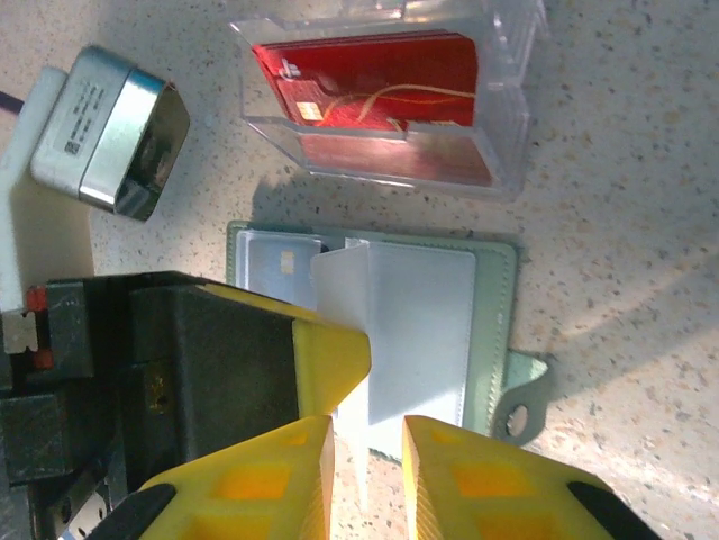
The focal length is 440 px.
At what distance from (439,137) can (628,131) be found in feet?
0.20

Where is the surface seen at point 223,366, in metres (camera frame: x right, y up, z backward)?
(-0.038, -0.025, -0.122)

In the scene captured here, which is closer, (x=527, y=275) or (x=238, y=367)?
(x=238, y=367)

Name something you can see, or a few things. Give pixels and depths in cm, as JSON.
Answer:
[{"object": "open grey-green holder", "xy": [494, 326], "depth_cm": 16.6}, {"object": "speckled table", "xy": [629, 169], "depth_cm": 14.2}]

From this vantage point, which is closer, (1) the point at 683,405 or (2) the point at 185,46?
(1) the point at 683,405

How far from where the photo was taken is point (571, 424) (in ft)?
0.52

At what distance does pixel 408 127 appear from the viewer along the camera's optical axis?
154mm

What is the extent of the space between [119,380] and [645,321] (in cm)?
16.2

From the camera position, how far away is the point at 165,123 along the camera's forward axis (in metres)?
0.13

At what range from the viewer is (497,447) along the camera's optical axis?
0.07 meters

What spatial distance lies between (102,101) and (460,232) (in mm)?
129

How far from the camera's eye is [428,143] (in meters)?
0.15

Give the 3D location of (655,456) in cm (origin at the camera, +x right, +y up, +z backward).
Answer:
(9.8, -6.1, -14.5)

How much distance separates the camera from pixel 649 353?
0.14 metres

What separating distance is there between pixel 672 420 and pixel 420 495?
11.8 centimetres

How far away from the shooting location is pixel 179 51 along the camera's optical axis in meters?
0.27

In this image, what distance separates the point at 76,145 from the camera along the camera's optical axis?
11.9 centimetres
